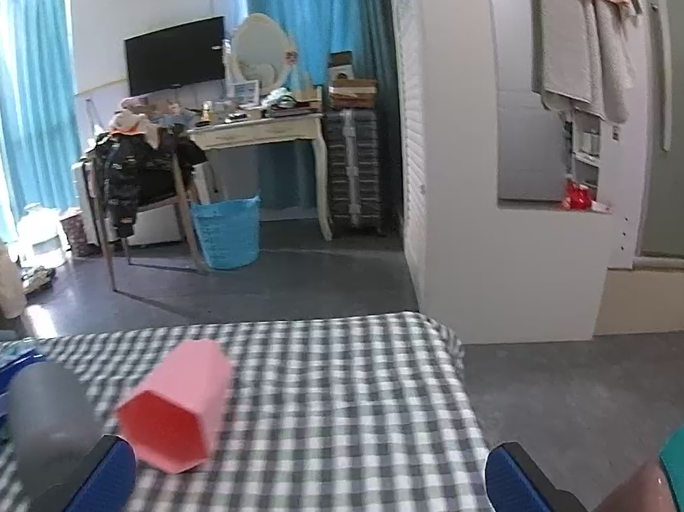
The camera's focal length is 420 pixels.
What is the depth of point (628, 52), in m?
0.718
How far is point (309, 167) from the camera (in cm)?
242.6
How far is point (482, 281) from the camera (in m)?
1.153
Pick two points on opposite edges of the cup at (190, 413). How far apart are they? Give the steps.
Actual size ≈ 6.4 cm
Opposite edges: (149, 372), (218, 440)
Size in pixels = √((218 - 149)² + (440 - 372)²) = 97 px
